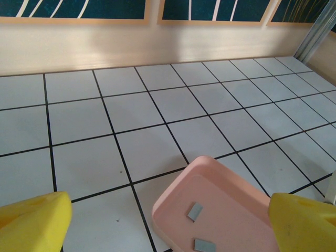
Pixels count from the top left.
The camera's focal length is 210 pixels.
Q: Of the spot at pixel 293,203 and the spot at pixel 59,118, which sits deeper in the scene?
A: the spot at pixel 59,118
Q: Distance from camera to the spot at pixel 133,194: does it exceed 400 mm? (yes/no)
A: no
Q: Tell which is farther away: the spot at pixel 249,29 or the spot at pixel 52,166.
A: the spot at pixel 249,29
